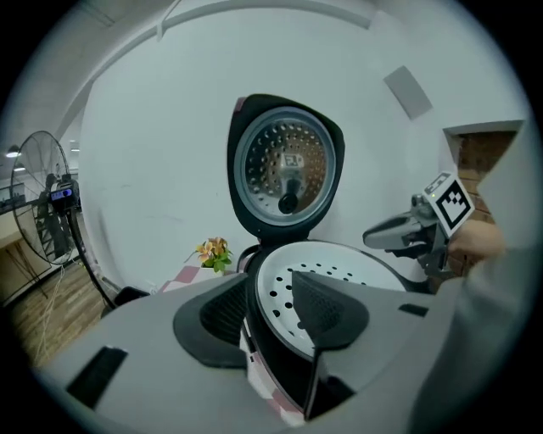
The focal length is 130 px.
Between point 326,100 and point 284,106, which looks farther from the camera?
point 326,100

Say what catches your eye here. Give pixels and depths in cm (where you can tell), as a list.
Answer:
- standing fan (48,212)
- tray (347,263): 18.3 cm

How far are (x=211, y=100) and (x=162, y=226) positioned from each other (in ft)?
1.909

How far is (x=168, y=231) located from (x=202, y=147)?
409 mm

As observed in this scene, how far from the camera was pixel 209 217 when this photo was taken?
0.478 meters

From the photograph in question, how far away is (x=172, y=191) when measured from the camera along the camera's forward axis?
0.453 m

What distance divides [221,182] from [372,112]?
0.678 metres

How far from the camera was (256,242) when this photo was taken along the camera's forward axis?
49.6 cm

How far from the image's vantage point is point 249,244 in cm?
50.0

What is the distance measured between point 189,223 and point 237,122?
47.2 centimetres

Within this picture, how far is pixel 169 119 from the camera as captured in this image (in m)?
0.374

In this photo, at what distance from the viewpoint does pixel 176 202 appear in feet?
1.526

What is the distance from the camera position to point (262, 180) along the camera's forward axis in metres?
0.224

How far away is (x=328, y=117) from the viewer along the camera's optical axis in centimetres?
37.7

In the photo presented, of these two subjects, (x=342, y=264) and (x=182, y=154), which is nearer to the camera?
(x=342, y=264)

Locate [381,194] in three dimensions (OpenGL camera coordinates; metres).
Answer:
(0.478, 0.083, -0.443)

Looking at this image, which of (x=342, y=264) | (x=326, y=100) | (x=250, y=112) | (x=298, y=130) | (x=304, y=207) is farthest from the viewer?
(x=326, y=100)

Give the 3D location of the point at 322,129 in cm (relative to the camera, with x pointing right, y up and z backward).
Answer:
(11.0, 17.6, -22.6)
